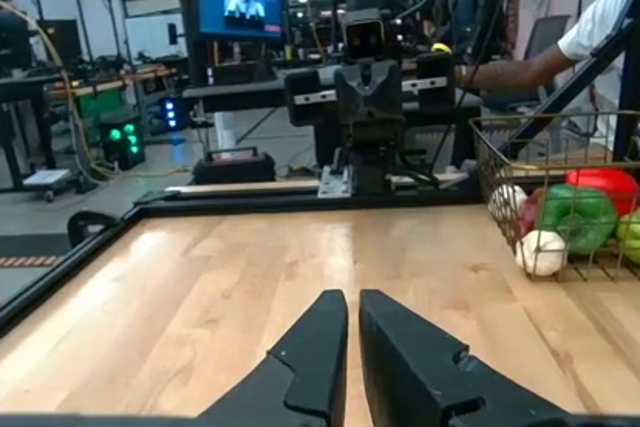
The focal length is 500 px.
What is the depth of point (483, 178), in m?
0.750
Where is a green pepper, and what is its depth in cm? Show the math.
Pixel: (578, 215)
Opposite edges: (542, 207), (613, 231)
Size in the image = sqrt((613 - 542)**2 + (231 - 207)**2) = 75 px
Actual size ~ 7.3 cm
Depth = focal length * actual size / size in the image = 500 * 7.3 / 75 = 48.7 cm
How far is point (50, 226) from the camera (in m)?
3.692
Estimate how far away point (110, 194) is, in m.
4.420
